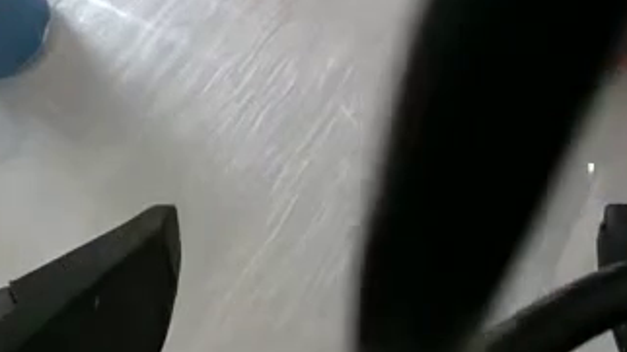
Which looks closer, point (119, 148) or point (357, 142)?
point (357, 142)

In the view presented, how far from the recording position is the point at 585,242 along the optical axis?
27.2cm

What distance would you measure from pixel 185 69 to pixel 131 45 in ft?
0.134

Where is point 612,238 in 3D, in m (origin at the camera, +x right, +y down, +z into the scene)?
(0.048, 0.010, 0.101)

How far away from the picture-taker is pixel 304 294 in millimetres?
295

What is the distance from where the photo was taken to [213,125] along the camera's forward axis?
334mm

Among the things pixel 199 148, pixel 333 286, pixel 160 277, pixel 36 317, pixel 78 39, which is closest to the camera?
pixel 36 317

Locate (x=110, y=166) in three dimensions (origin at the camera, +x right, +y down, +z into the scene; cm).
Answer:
(-10.9, -0.6, 34.1)

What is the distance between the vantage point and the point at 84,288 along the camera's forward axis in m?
0.077

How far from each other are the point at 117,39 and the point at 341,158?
0.157 meters

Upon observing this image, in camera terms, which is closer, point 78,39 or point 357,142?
point 357,142

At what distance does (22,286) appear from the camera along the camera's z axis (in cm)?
7.8

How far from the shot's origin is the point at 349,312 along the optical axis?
28.7cm

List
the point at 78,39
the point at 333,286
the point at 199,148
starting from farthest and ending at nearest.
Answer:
the point at 78,39 > the point at 199,148 > the point at 333,286

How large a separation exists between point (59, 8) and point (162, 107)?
107mm

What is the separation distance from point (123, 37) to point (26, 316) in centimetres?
32.2

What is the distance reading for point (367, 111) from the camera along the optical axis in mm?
316

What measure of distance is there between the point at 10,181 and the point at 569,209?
291 mm

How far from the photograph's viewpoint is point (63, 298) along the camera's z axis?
0.074 metres

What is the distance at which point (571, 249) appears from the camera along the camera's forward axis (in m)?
0.273

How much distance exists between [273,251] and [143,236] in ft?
0.696

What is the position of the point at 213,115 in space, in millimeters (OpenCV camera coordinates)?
(-53, -33, 336)
